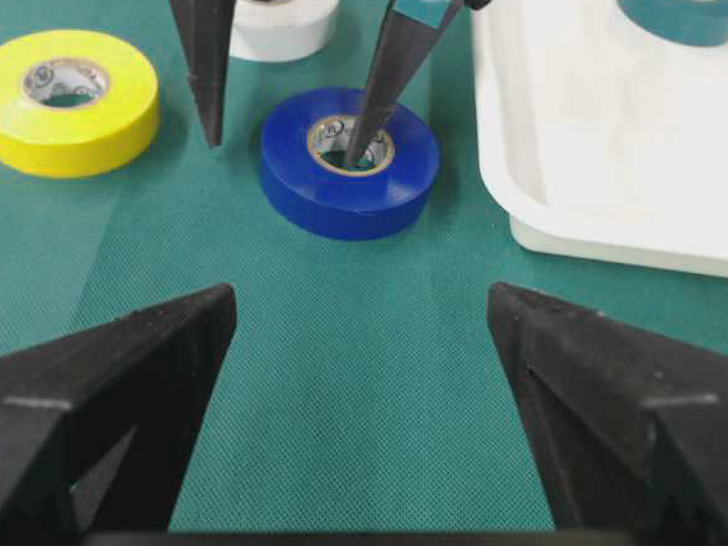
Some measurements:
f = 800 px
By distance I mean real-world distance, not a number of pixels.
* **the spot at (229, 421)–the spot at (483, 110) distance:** 0.161 m
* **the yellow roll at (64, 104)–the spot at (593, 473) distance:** 0.288 m
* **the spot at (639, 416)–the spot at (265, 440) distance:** 0.187 m
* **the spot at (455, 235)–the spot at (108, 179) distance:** 0.142 m
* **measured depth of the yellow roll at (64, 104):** 0.338 m
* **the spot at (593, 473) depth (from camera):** 0.120 m
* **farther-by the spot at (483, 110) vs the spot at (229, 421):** 0.064 m
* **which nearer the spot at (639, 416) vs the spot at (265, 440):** The spot at (639, 416)
